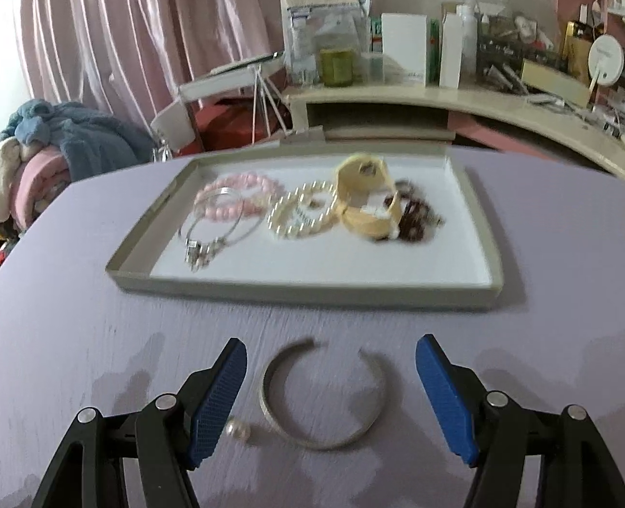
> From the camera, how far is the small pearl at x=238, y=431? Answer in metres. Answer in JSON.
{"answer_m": 0.135}
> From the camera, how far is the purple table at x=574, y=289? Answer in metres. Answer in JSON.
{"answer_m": 0.159}
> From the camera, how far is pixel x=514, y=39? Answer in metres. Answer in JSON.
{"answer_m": 0.562}
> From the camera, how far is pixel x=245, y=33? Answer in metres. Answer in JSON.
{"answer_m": 0.749}
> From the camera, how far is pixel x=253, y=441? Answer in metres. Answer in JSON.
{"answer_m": 0.132}
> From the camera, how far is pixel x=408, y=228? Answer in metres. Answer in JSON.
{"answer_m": 0.218}
